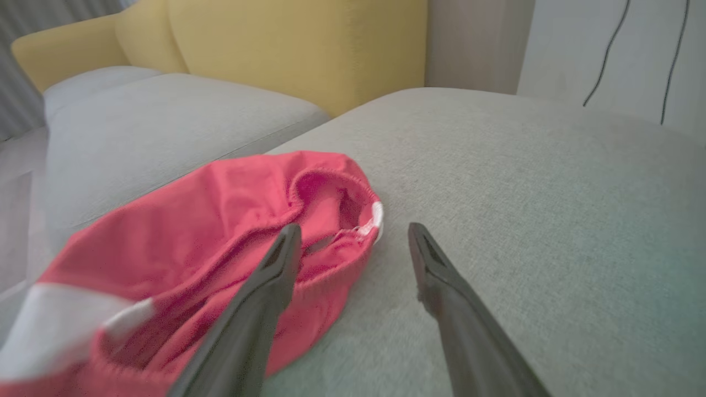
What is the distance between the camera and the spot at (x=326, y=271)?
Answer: About 142 mm from the camera.
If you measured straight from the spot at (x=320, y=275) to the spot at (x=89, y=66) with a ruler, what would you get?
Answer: roughly 2792 mm
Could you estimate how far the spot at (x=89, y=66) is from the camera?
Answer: 1857 mm or so.
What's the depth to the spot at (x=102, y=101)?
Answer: Maybe 849 mm.
